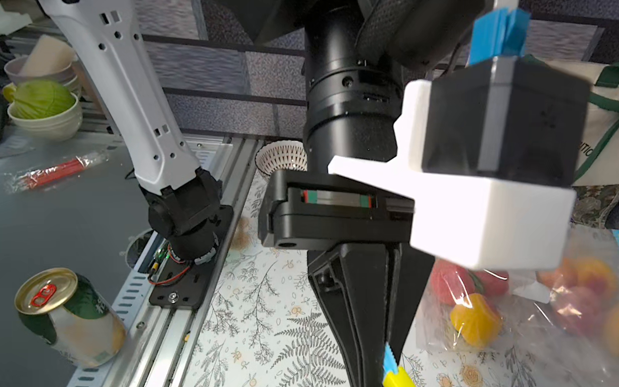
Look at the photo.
(1) Is the spot at pixel [70, 115] or the spot at pixel [198, 195] the nearer one?
Solution: spot at pixel [198, 195]
(2) distance from camera to the spot at pixel [190, 374] in mm? Number only.
Solution: 425
(3) If I'm looking through this camera, how far away is the spot at pixel [371, 286] in mm? Number only.
Solution: 140
(4) Give me the range from the camera to the spot at pixel [500, 40]. (Unit: mm) Number only.
Solution: 83
(5) Does the spot at pixel [525, 329] lie beyond 300 mm of the camera?
Solution: Yes.
